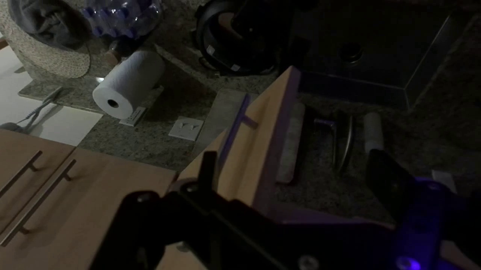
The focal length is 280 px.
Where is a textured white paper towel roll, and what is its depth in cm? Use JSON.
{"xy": [119, 94], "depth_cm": 98.1}
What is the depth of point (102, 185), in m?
0.622
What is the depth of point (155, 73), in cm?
116.3
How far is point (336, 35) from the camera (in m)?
1.082
